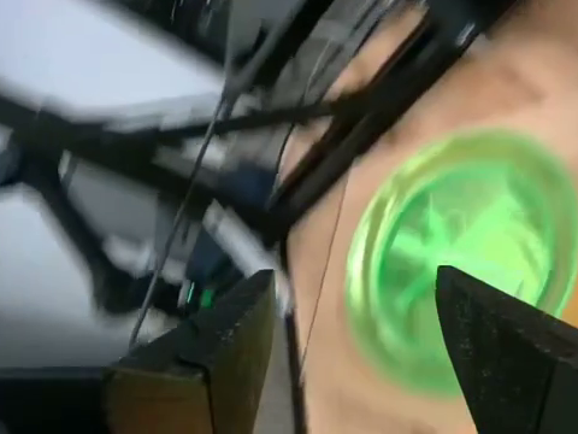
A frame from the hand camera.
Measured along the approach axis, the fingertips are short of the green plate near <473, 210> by 12.8 cm.
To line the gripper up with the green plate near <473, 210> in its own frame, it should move 8.3 cm right and 2.3 cm down.
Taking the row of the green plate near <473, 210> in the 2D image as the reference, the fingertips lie below it.
